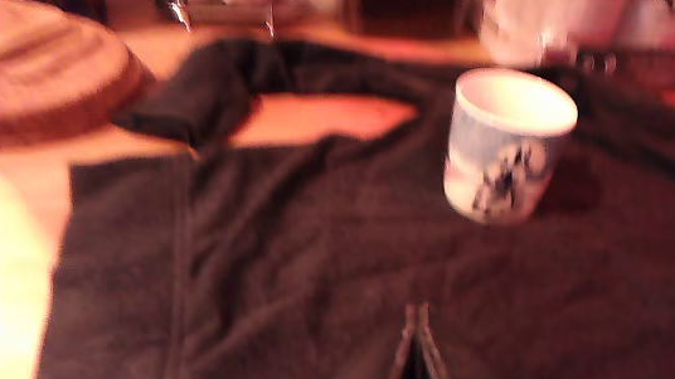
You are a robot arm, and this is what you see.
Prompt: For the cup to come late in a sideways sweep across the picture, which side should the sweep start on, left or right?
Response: left

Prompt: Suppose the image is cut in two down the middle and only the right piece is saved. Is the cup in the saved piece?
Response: yes

